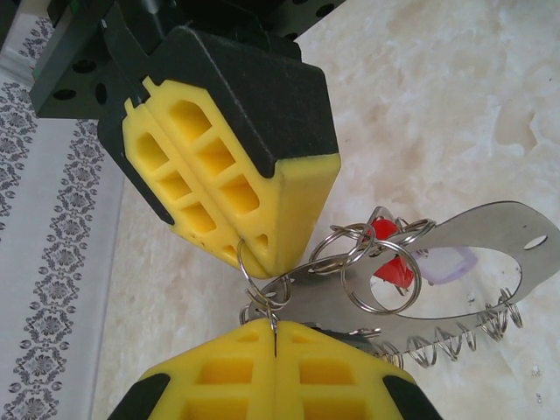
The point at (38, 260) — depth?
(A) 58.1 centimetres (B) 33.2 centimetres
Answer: A
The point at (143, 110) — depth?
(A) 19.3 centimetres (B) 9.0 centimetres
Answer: B
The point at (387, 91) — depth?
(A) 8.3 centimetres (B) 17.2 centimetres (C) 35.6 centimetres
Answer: C
